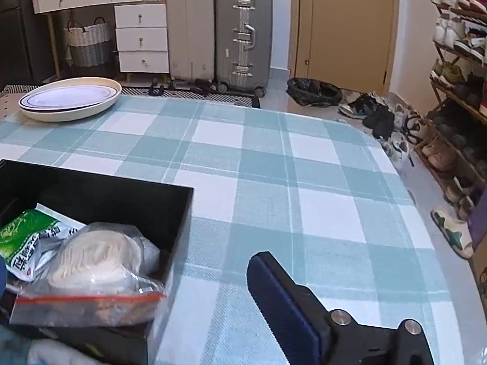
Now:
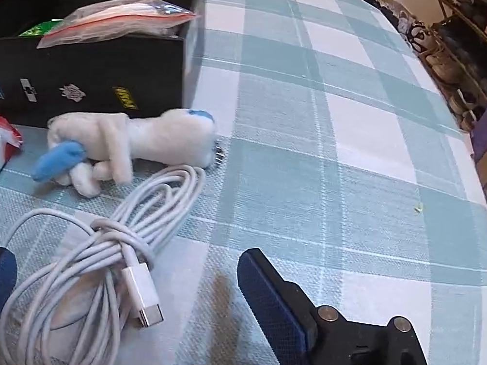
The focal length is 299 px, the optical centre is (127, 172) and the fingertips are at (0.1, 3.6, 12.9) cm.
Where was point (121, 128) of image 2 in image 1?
out of view
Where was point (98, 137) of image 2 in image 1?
out of view
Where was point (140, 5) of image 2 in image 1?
[116, 273]
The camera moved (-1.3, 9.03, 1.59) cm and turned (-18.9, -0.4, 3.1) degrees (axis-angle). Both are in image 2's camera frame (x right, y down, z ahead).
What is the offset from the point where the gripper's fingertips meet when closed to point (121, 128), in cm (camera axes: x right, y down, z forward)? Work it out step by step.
Match in image 1: out of view, so can't triangulate
Estimated depth: about 14.7 cm
Right of the camera = (x - centre x) * depth / focal length = (121 - 127) * 14.7 / 299 = -0.3 cm
Down from the camera = (y - centre y) * depth / focal length = (128 - 172) * 14.7 / 299 = -2.2 cm
Offset = (right, down, depth) - fingertips = (-0.3, -2.2, 14.7) - (0.1, 3.6, 12.9) = (-0.4, -5.8, 1.8) cm
Would the fingertips close on that exact spot? no
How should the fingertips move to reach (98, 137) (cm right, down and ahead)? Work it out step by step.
Match in image 1: out of view, so can't triangulate
Estimated depth: about 15.4 cm
Right of the camera = (x - centre x) * depth / focal length = (98 - 127) * 15.4 / 299 = -1.5 cm
Down from the camera = (y - centre y) * depth / focal length = (137 - 172) * 15.4 / 299 = -1.8 cm
Offset = (right, down, depth) - fingertips = (-1.5, -1.8, 15.4) - (0.1, 3.6, 12.9) = (-1.6, -5.4, 2.5) cm
Would the fingertips close on that exact spot? no
